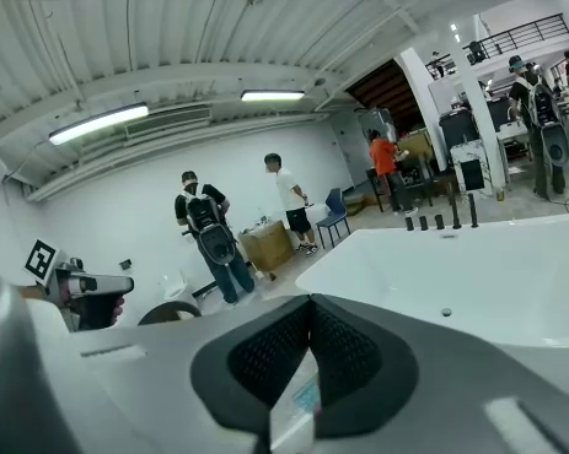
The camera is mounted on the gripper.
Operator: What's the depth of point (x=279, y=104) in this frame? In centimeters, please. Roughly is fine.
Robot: 353 cm.
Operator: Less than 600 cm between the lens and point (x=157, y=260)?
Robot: Yes.
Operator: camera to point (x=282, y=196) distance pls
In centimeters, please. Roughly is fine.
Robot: 279 cm.
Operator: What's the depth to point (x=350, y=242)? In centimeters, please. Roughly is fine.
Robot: 136 cm.
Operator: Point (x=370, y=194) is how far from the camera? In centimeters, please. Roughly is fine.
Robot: 384 cm.
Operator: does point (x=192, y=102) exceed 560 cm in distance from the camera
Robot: No.
